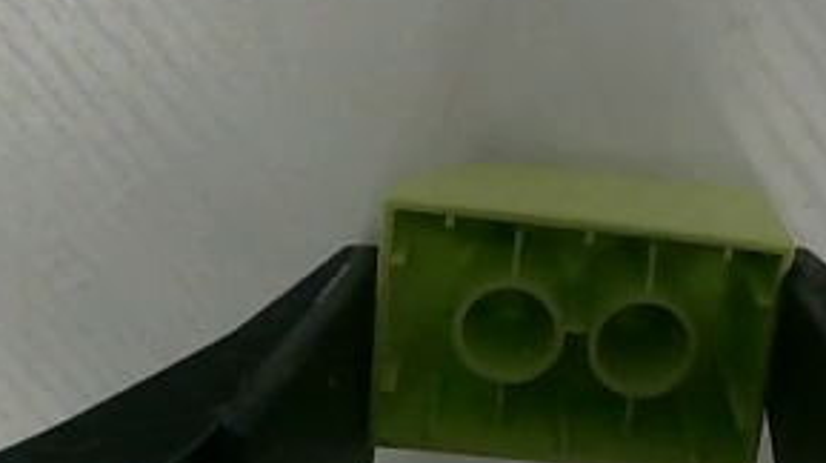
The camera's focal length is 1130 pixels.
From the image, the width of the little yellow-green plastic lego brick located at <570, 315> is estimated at 4.5 cm.
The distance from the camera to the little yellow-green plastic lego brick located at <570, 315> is 13.2 cm.
